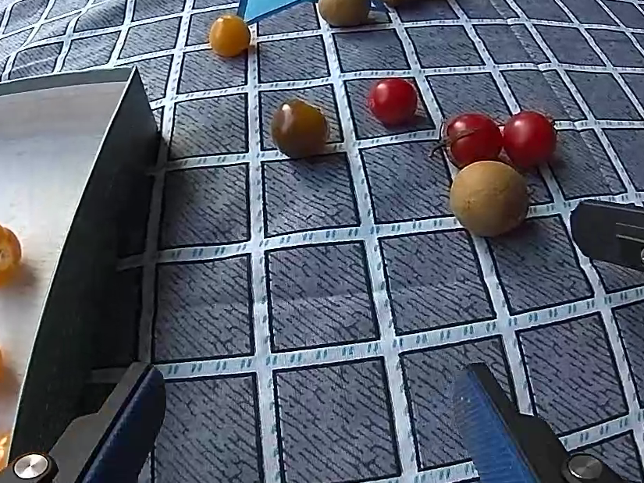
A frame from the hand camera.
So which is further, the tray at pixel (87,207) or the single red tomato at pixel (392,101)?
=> single red tomato
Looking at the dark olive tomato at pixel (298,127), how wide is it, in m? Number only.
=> 0.022
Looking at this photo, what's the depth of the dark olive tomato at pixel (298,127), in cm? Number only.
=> 17.7
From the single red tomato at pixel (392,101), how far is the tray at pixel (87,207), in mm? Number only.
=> 121
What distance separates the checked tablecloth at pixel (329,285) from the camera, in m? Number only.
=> 0.158
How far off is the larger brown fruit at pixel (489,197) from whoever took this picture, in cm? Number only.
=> 15.0
